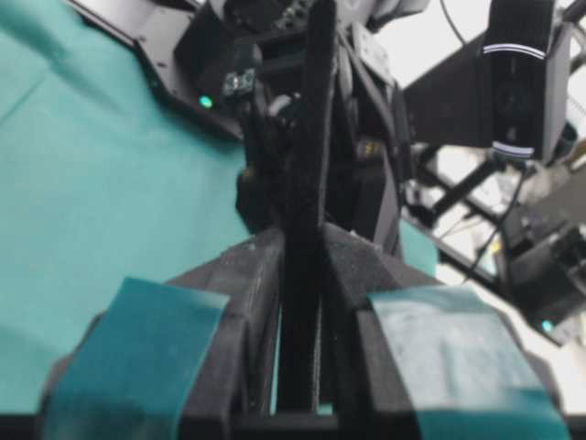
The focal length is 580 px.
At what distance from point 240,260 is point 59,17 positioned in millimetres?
536

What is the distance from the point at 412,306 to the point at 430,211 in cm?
72.7

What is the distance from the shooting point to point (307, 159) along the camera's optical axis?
0.148 meters

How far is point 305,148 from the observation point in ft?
0.486

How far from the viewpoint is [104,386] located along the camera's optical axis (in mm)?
65

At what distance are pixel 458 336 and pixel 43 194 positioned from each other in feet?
1.355

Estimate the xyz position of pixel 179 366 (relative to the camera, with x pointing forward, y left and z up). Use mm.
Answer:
(70, 12, -18)

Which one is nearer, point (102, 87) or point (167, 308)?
point (167, 308)

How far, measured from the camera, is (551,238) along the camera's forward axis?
73.2cm

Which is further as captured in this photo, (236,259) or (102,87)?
(102,87)

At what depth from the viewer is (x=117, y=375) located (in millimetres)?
67

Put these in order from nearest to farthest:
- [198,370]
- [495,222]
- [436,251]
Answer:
[198,370], [436,251], [495,222]

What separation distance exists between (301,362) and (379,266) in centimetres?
5.7

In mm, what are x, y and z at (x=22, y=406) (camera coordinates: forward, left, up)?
(333, 150, -110)

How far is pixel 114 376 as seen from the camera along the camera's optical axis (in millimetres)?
67

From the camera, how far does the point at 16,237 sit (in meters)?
0.399

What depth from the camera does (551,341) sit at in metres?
0.737

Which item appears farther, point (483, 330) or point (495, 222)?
point (495, 222)

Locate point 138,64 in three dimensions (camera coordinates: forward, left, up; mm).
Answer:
(600, 149, 156)

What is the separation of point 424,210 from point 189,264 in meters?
0.409

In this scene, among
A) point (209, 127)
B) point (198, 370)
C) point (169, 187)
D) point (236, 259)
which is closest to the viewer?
point (198, 370)

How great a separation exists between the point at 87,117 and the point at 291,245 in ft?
1.367

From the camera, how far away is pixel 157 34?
630mm
